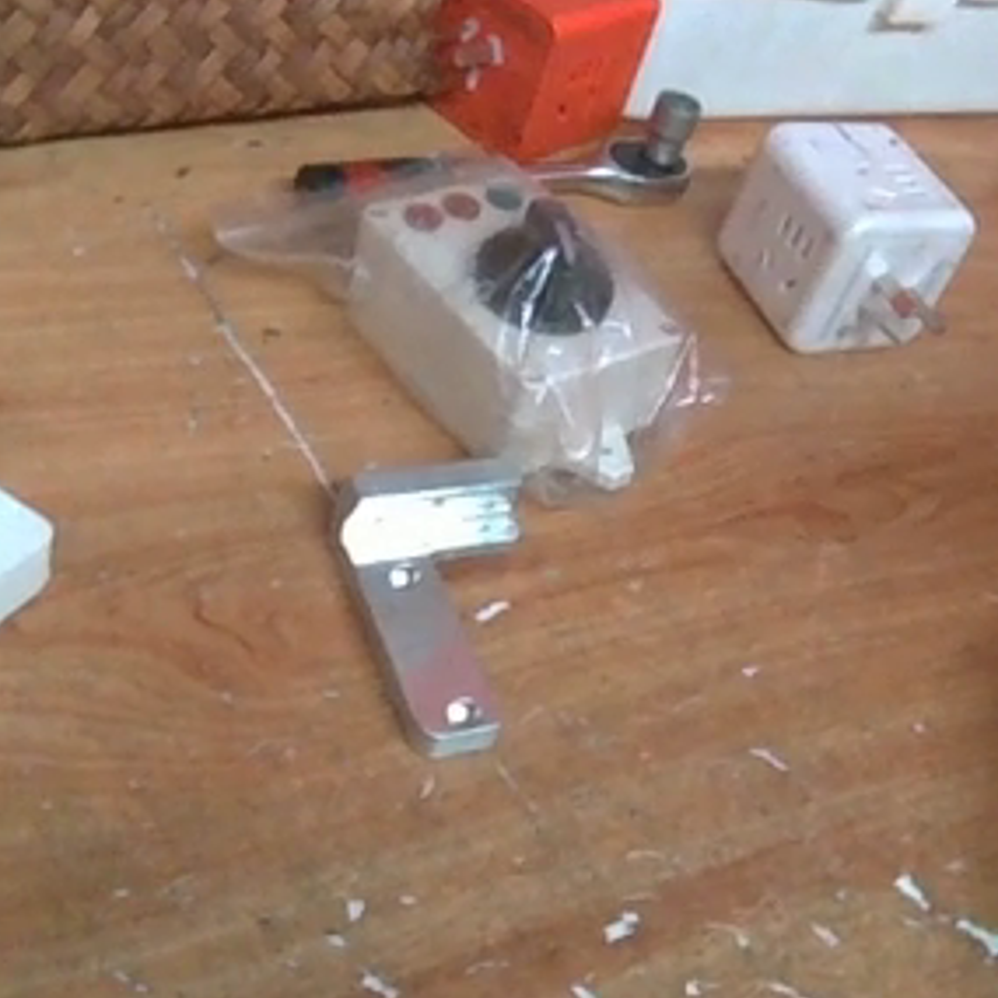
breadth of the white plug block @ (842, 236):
7.3 centimetres.
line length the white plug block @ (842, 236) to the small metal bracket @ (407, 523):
17.3 centimetres.
